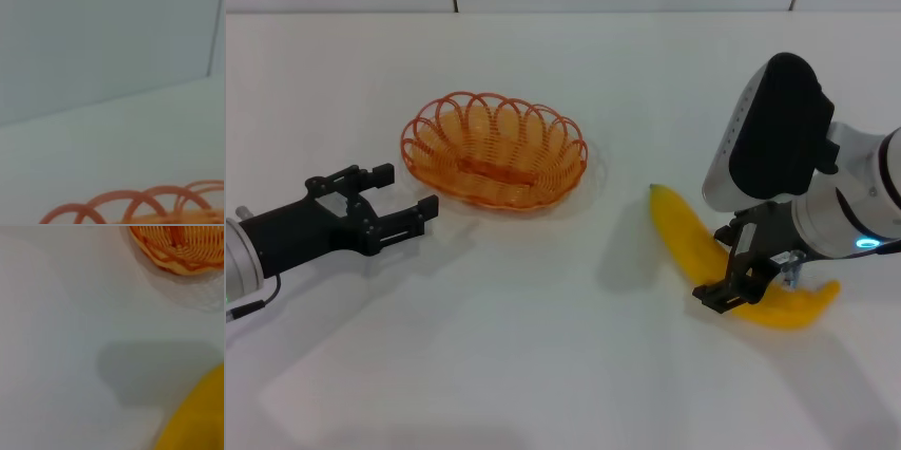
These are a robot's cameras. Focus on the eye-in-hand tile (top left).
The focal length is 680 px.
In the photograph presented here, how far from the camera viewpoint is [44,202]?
0.404 metres

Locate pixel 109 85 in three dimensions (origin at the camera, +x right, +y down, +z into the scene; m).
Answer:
(-0.002, -0.022, 0.572)

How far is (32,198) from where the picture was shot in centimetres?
40.6

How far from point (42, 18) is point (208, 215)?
0.217m

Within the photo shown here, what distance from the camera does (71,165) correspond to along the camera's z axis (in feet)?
1.489

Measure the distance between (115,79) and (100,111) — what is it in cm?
3.7

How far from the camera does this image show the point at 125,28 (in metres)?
0.562

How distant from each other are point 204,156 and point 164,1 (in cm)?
15.9

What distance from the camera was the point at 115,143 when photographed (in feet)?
1.627

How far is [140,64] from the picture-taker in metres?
0.592

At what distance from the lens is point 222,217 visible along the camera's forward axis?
0.342m

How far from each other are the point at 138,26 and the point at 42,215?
0.770ft

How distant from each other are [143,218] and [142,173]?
0.132 metres

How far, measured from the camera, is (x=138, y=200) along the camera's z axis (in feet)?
1.065

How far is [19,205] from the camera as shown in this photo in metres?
0.397

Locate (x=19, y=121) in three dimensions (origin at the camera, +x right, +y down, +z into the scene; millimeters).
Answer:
(-70, 7, 513)

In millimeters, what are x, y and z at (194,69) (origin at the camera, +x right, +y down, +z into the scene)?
(79, -40, 654)

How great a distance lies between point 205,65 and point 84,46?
0.173m
